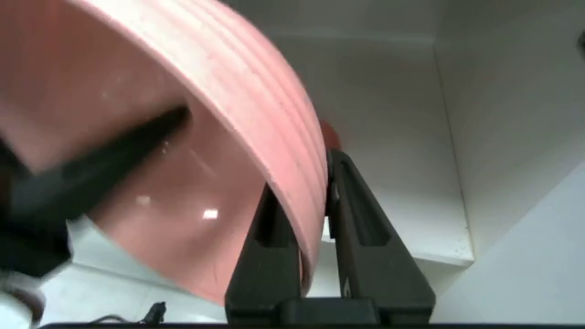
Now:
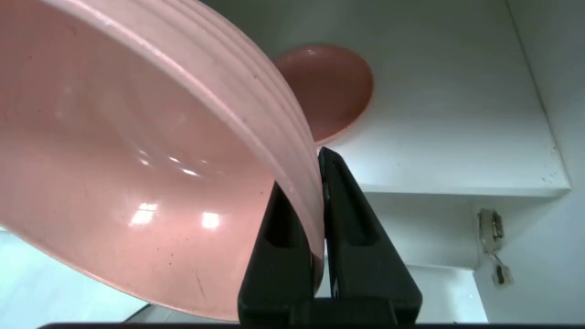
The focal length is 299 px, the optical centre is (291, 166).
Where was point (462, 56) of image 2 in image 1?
[411, 142]
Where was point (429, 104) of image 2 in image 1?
[380, 175]
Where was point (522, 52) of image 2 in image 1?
[454, 150]
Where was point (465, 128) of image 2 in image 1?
[405, 200]
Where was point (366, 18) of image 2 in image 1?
[342, 94]
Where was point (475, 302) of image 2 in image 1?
out of view
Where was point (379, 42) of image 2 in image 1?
[350, 116]
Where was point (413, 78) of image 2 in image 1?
[372, 151]
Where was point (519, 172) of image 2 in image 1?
[439, 242]
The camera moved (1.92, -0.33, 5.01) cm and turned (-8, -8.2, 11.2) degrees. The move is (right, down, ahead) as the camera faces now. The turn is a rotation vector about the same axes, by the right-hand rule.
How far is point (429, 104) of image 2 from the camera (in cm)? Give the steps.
Same point in image 1: (380, 175)
Lens distortion: small
Without the rotation = (380, 175) rotated by (8, 8.2, -11.2) degrees = (426, 110)
Shift in y = 110 - 104 = 6 px, too small to triangulate
Estimated depth ≈ 31.9 cm
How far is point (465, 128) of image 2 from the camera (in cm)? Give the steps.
Same point in image 1: (405, 200)
Lens distortion: small
Without the rotation = (405, 200) rotated by (8, 8.2, -11.2) degrees = (458, 131)
Shift in x = 458 - 465 = -7 px, too small to triangulate
Estimated depth ≈ 29.6 cm
